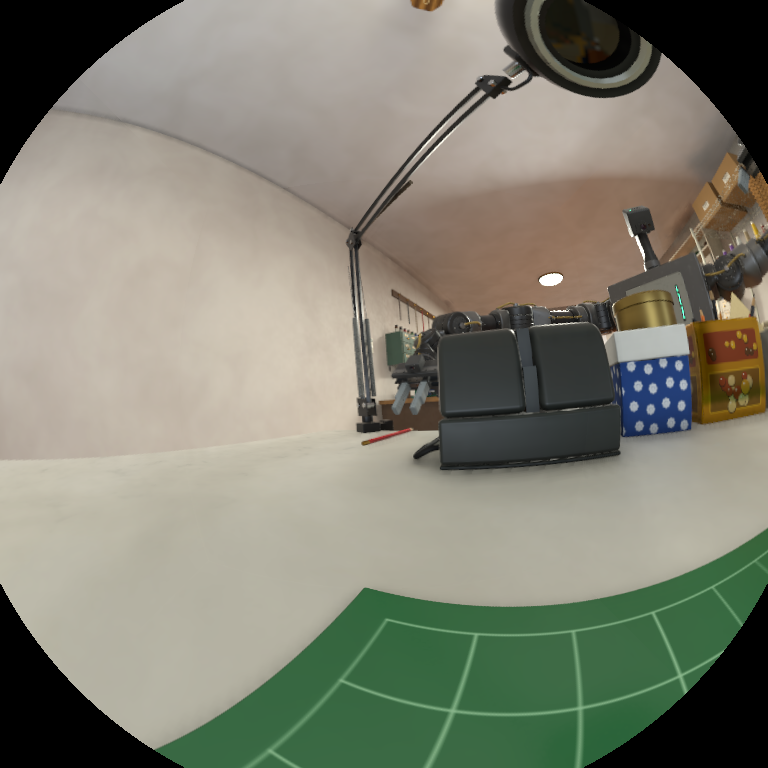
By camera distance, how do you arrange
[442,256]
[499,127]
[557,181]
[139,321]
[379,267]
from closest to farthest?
[139,321] → [499,127] → [557,181] → [379,267] → [442,256]

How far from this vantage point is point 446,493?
16.0cm

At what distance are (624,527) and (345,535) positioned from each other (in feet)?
0.44

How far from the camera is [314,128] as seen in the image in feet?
3.12

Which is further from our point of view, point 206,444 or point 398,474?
point 206,444

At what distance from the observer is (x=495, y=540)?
0.09 m

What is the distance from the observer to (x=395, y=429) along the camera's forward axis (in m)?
2.19

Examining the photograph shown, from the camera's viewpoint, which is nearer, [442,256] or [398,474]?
[398,474]

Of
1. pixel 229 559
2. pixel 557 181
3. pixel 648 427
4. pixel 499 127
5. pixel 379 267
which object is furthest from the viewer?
pixel 379 267

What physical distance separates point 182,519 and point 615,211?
3.12 meters

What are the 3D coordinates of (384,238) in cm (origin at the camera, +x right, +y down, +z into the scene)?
(0.5, -142.4, 228.2)

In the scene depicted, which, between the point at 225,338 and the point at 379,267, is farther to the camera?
the point at 379,267

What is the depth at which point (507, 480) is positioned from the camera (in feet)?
0.55

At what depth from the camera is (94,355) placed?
565 millimetres

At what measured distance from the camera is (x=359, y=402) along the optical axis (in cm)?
56.0

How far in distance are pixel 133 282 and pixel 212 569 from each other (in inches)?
51.70

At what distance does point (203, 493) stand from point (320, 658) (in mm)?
173

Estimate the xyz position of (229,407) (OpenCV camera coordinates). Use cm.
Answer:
(-76.5, 11.6, 113.2)

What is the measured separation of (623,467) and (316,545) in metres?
0.21

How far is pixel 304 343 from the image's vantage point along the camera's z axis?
1.60 meters

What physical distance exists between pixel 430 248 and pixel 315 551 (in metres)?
2.88

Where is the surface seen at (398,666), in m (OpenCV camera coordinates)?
(0.003, 0.065, 0.034)

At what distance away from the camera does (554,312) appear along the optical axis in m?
0.68
